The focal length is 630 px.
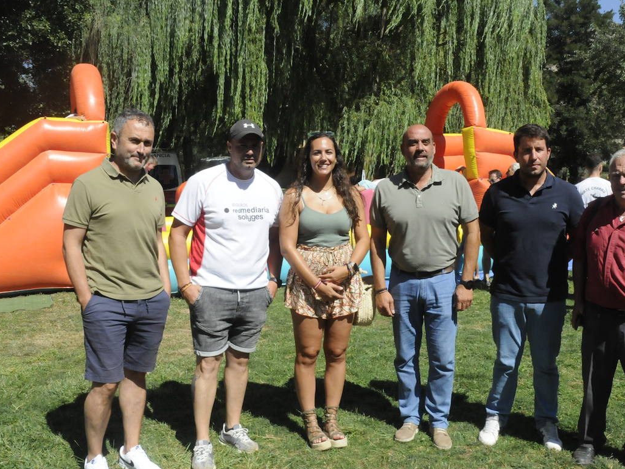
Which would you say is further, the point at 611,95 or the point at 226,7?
the point at 611,95

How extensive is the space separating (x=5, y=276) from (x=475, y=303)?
19.3 feet

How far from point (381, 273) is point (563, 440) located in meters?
1.53

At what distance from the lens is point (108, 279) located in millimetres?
3186

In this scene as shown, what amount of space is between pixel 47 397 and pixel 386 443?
2.44m

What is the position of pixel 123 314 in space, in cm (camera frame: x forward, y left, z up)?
(321, 94, -40)

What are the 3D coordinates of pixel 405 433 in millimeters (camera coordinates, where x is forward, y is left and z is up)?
(3837, -567, -1217)

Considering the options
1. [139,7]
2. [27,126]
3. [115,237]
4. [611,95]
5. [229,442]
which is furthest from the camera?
[611,95]

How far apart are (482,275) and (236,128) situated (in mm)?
6832

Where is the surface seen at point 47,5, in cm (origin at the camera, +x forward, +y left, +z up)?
(1836, 750, 651)

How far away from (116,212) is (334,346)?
4.81 feet

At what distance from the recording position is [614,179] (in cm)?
329

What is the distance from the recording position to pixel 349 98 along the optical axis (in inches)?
516

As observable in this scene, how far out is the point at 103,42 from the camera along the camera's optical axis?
49.2 ft

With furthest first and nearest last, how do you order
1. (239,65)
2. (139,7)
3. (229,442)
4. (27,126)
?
(139,7), (239,65), (27,126), (229,442)

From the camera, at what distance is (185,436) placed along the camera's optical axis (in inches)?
155

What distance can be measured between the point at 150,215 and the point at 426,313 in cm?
170

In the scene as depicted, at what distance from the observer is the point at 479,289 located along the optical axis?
8729 millimetres

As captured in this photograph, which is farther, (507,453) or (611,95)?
(611,95)

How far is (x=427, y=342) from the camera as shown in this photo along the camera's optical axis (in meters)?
3.85

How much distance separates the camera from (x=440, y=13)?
12839 mm

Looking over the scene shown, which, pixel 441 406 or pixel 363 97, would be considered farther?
pixel 363 97

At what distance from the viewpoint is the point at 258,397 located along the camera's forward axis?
15.1ft
